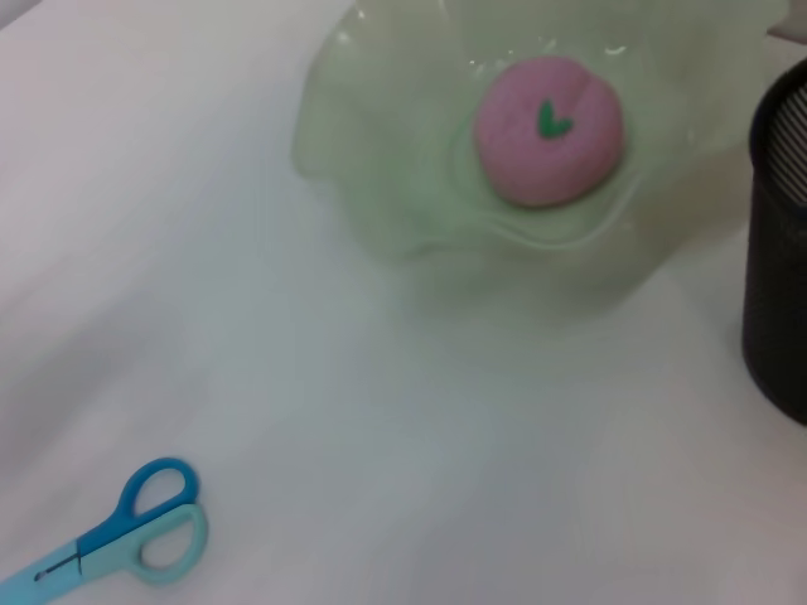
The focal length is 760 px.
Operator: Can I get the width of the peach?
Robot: I'd put it at 64 mm.
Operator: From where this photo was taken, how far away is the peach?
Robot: Approximately 328 mm.
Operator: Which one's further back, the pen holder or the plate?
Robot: The more distant is the plate.
